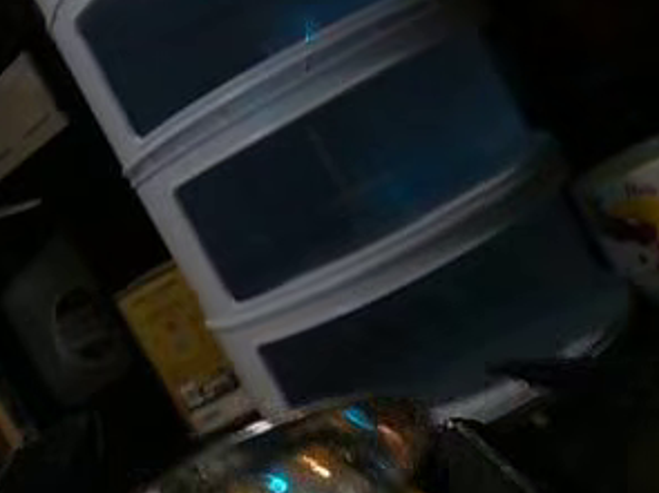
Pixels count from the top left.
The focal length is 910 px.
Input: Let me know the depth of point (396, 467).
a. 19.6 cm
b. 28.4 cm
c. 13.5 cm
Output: b
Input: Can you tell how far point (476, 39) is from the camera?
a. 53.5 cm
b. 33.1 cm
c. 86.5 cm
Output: a
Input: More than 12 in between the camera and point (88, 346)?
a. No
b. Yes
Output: b
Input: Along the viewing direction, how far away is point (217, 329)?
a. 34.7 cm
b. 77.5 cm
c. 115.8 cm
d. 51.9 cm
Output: d
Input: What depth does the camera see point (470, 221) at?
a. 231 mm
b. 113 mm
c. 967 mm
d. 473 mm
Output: d
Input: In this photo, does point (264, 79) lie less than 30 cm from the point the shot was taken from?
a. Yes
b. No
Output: b
